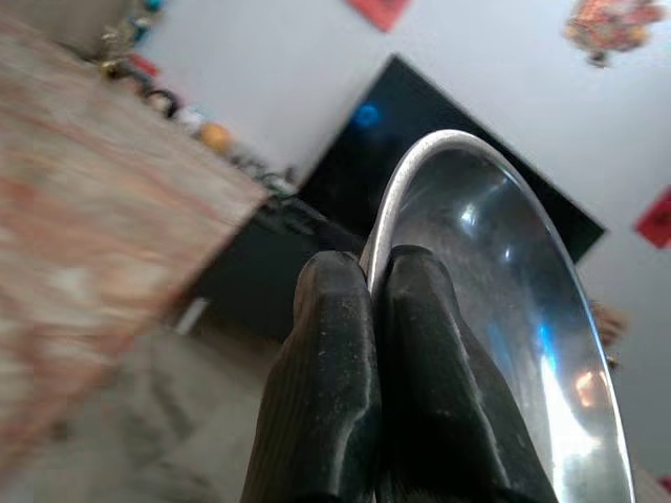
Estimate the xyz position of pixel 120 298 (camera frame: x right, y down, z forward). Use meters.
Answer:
(-0.185, 0.041, 0.357)

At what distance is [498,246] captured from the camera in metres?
0.207

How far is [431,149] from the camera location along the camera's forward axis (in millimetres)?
133

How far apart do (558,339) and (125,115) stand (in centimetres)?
85.1

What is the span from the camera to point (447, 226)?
18.5 centimetres

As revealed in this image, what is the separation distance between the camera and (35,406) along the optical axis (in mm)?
236

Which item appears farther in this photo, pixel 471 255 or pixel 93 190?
pixel 93 190

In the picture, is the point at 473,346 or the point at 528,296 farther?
the point at 528,296

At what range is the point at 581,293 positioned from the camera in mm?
219

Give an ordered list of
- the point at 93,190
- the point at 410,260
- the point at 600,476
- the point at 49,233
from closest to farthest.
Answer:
the point at 410,260 < the point at 600,476 < the point at 49,233 < the point at 93,190

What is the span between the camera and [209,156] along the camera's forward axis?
36.30 inches

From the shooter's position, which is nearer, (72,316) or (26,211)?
(72,316)

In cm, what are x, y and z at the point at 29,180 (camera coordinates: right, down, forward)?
(-30.6, -6.8, 41.8)

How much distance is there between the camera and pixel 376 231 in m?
0.098

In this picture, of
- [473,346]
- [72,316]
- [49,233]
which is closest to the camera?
[473,346]

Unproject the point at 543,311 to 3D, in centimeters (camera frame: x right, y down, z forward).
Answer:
(10.6, 3.3, 22.0)

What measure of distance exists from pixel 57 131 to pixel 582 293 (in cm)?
62.6

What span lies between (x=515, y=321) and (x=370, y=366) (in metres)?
0.174

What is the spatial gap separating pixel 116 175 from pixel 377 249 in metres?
0.562

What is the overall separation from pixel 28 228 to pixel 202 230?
0.783ft

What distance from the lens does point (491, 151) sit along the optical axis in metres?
0.171

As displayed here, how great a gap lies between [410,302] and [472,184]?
121 mm

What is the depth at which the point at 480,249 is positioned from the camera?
201 millimetres
